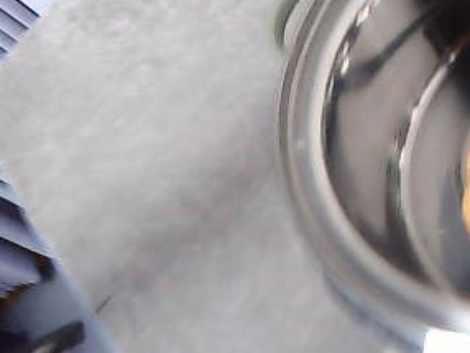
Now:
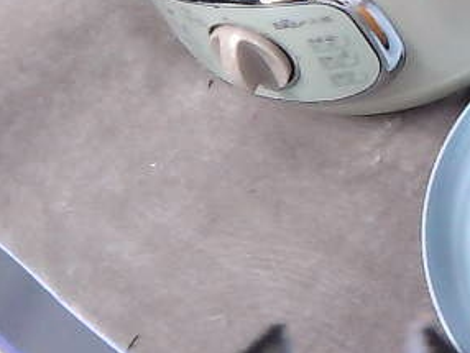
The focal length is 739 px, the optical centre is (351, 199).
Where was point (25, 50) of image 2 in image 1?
[188, 183]
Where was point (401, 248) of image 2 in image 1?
out of view
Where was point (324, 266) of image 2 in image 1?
out of view
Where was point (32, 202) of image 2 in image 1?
out of view
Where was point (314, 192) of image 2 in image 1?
out of view
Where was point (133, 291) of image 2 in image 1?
out of view
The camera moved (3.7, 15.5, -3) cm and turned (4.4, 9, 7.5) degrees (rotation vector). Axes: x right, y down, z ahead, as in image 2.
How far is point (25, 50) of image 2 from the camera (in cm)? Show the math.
Match in image 1: (188, 183)
Lens distortion: small
Without the rotation = (188, 183) rotated by (-4.4, -9, -7.5) degrees = (64, 271)
Disparity in y = 271 - 50 = 221 px
Pixels from centre = 271 - 199 = 72 px
Depth = (focal length * move down - pixels from centre * move ahead) / disparity = (739 * 15.5 - 72 * (-3)) / 221 = (11454.5 - (-216)) / 221 = 11670.5 / 221 = 52.8 cm
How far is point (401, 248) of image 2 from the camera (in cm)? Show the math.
Match in image 1: out of view, so can't triangulate
Depth by eye ~ 35.1 cm
